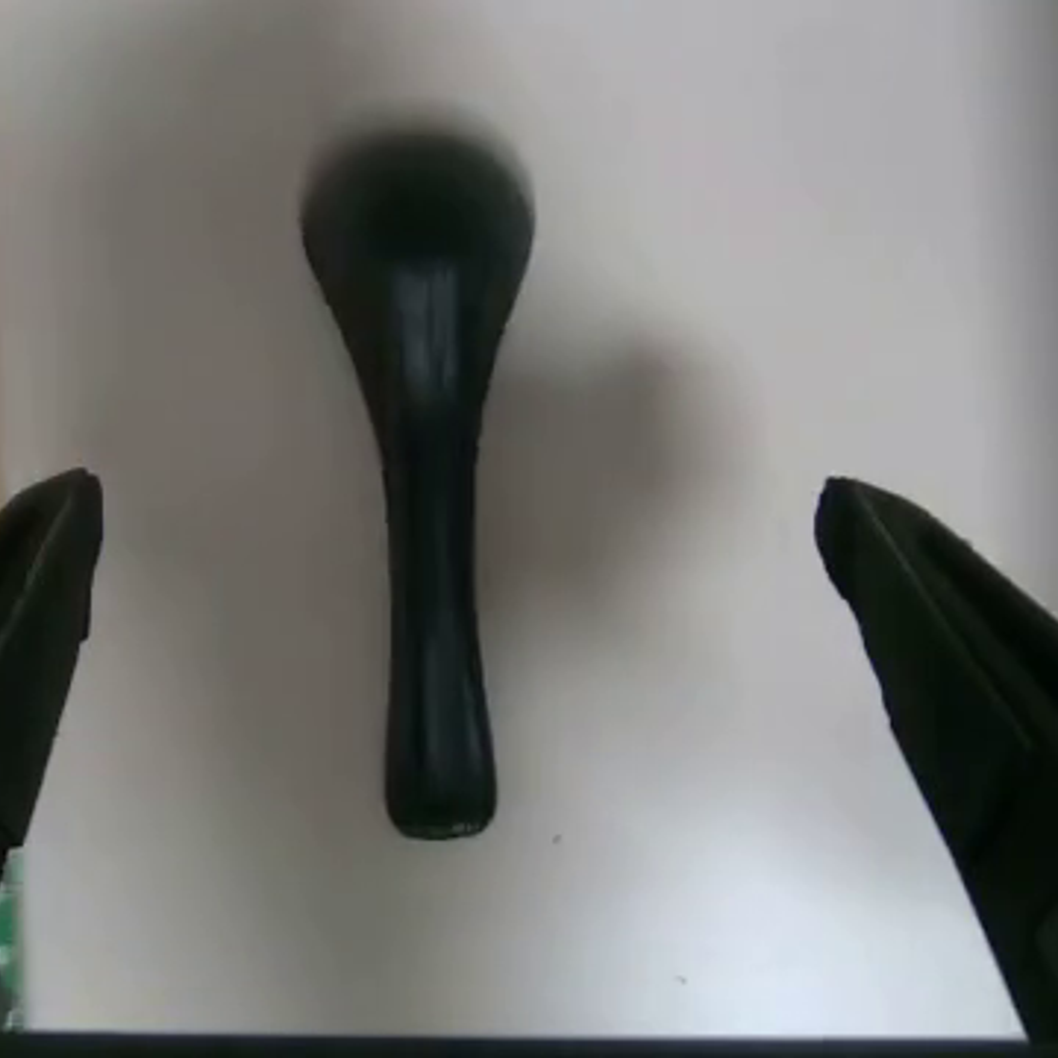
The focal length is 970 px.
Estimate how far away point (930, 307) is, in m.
0.203
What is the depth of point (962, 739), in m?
0.094
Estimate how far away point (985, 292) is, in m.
0.203
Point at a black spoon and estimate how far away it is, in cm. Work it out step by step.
Location: (430, 680)
Edges: (417, 130), (417, 839)
Size in pixels = 839 - 130 = 709 px
Actual size ≈ 14.2 cm
Depth = focal length * actual size / size in pixels = 970 * 14.2 / 709 = 19.4 cm
